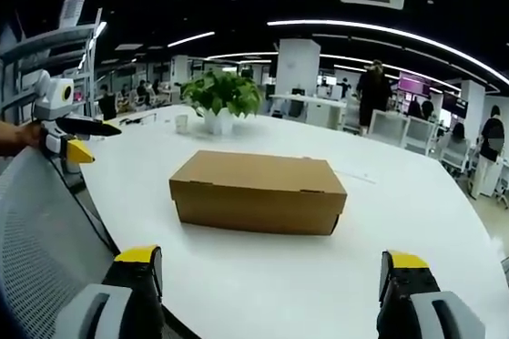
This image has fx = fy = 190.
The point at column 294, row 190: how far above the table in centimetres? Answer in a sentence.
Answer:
Measured up from the table, the point at column 294, row 190 is at 9.6 cm.
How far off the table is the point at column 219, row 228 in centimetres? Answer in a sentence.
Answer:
Measured up from the table, the point at column 219, row 228 is at 0.0 cm.
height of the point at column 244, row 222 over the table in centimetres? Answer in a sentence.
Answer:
Measured up from the table, the point at column 244, row 222 is at 2.4 cm.
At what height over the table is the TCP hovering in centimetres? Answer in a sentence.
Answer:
The tool tip's height over the table is 15.1 cm.
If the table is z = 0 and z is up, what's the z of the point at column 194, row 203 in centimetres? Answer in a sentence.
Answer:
Measured up from the table, the point at column 194, row 203 is at 5.3 cm.
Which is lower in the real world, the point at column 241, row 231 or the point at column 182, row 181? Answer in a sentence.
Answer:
Of the point at column 241, row 231 and the point at column 182, row 181, the point at column 241, row 231 is lower.
